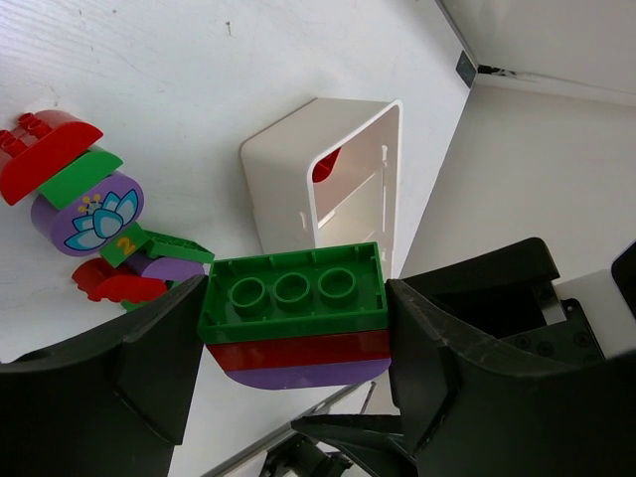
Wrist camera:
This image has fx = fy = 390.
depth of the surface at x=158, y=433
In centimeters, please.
Its depth is about 10.4cm.

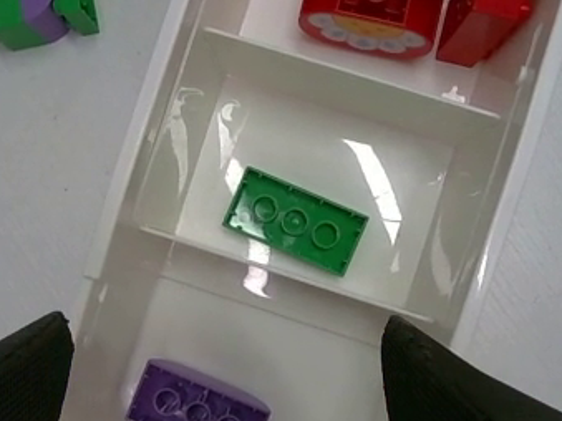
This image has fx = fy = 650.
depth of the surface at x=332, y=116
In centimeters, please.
Its depth is about 33.1cm.

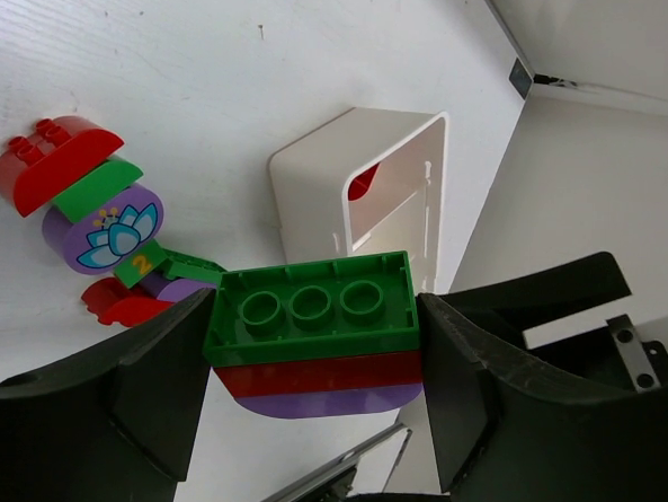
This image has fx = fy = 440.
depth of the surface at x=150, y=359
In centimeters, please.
Its depth is about 9.8cm.

